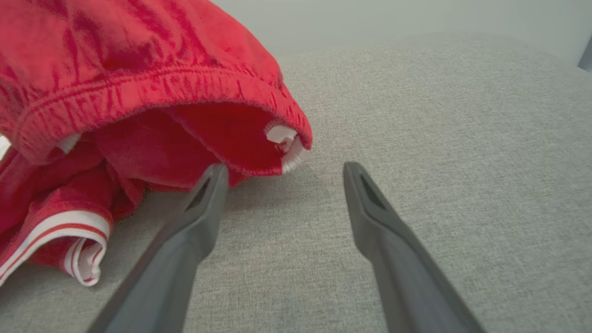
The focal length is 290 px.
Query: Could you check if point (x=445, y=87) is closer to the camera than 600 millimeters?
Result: yes
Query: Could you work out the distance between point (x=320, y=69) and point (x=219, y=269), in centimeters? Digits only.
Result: 25.8
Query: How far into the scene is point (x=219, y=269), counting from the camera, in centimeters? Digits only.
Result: 17.1
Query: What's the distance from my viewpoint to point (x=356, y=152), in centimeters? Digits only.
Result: 22.8
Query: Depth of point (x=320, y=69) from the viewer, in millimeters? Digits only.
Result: 345
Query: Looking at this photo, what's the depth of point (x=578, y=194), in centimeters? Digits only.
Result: 18.7
